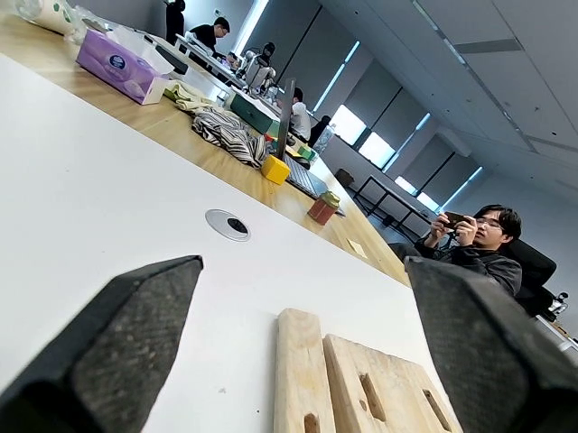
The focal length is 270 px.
i need the depth for the spot at pixel column 41, row 20
Answer in meters. Number only. -> 0.502
Depth reading at the spot at pixel column 345, row 234 in meters? Number only. -> 0.684
Report the depth value at the spot at pixel column 83, row 238. Answer in meters. Number only. -> 0.193
which is nearer, the spot at pixel column 400, row 290 or the spot at pixel column 213, row 227 -> spot at pixel column 213, row 227
